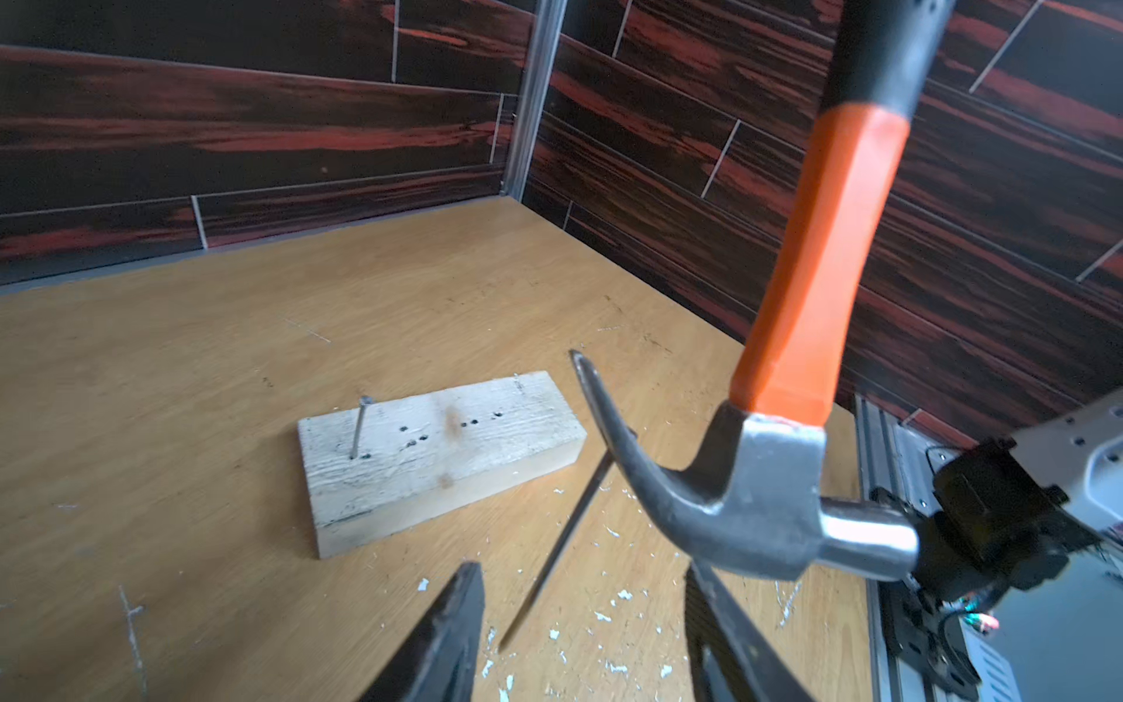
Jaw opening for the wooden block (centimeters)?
approximately 8.4 cm
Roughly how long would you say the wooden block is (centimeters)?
approximately 19.8 cm
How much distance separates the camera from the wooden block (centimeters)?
approximately 28.7 cm
